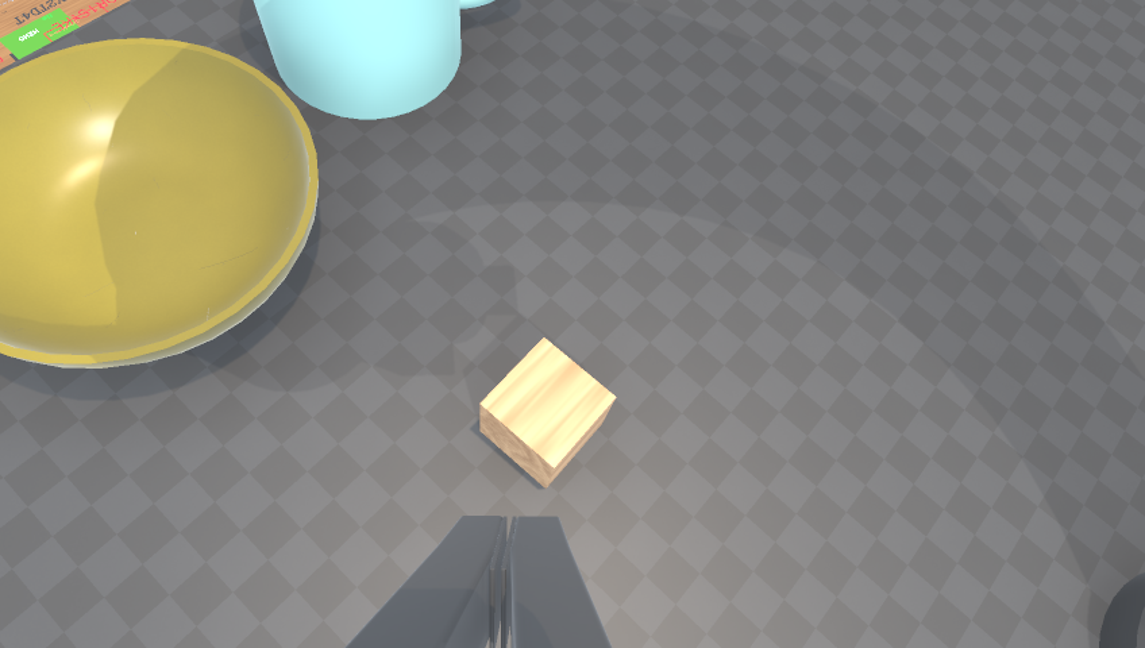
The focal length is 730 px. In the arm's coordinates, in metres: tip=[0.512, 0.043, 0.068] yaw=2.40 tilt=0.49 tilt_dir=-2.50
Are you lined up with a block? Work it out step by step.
Block: at (544, 412)
Spot straight below the gripper: (496, 596)
Offset right in the picture ~ 0.013 m
Offset up in the picture ~ 0.055 m
Picture right, in the arm's axes = (cos(yaw), sin(yaw)) = (cos(2.40), sin(2.40)) = (-0.737, 0.675)
Picture up, in the arm's axes = (-sin(yaw), cos(yaw)) = (-0.675, -0.737)
Move = offset right * picture right + offset up * picture up = 0.013 * (-0.737, 0.675) + 0.055 * (-0.675, -0.737) = (-0.047, -0.032) m
Target = tip + move = (0.512, 0.043) + (-0.047, -0.032) = (0.465, 0.011) m
Length of the move = sqrt((-0.047)**2 + (-0.032)**2) = 0.057 m
Lined up (within 0.02 m)? 0.057 >= 0.02, so no
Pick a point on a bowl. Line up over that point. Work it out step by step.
Bowl: at (143, 200)
Spot straight below the gripper: (496, 596)
Offset right in the picture ~ -0.147 m
Offset up in the picture ~ 0.147 m
Picture right, in the arm's axes = (cos(yaw), sin(yaw)) = (cos(2.40), sin(2.40)) = (-0.737, 0.675)
Picture up, in the arm's axes = (-sin(yaw), cos(yaw)) = (-0.675, -0.737)
Move = offset right * picture right + offset up * picture up = -0.147 * (-0.737, 0.675) + 0.147 * (-0.675, -0.737) = (0.009, -0.208) m
Target = tip + move = (0.512, 0.043) + (0.009, -0.208) = (0.521, -0.165) m
Length of the move = sqrt(0.009**2 + (-0.208)**2) = 0.208 m
Lined up to begin with (within 0.02 m)? 0.208 >= 0.02, so no
